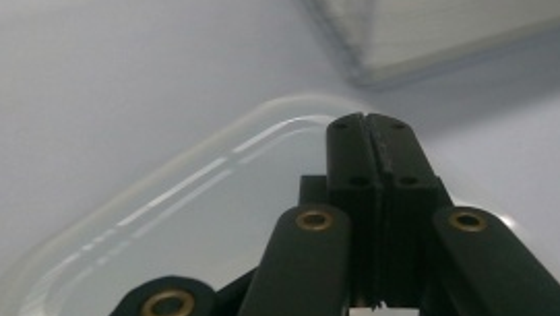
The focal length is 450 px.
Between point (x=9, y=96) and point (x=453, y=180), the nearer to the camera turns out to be point (x=453, y=180).
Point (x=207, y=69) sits 24.7 centimetres from the camera.
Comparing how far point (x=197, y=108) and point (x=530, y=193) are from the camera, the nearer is point (x=530, y=193).
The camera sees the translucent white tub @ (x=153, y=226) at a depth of 19.7 centimetres.
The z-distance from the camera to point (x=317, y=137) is 21.9 centimetres.
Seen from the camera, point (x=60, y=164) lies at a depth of 21.8 centimetres.
